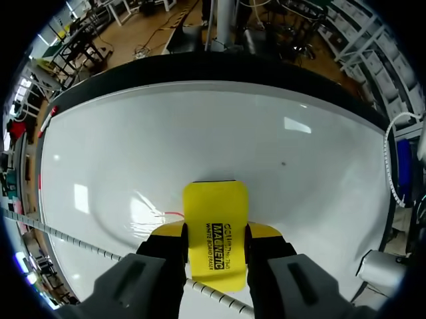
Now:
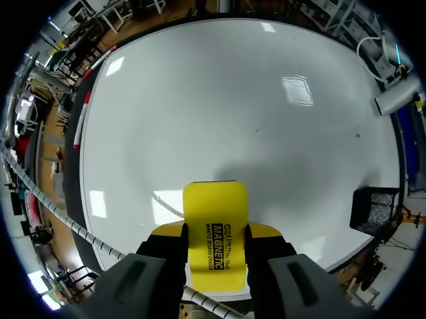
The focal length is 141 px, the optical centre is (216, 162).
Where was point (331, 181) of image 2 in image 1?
out of view
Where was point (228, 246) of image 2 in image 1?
moved
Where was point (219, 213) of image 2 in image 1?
moved
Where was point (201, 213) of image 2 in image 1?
moved
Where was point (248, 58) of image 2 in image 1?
hidden
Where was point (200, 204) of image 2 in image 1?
moved
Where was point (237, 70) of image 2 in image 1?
hidden
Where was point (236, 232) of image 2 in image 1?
moved
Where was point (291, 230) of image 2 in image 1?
out of view
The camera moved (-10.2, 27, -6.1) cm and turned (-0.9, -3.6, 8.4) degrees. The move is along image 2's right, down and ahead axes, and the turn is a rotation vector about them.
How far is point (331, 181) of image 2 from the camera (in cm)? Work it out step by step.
Same point in image 1: out of view, so can't triangulate
Estimated depth ~ 16.0 cm
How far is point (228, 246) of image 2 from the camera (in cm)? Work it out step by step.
Same point in image 1: it moved, so can't triangulate
Estimated depth ~ 8.9 cm
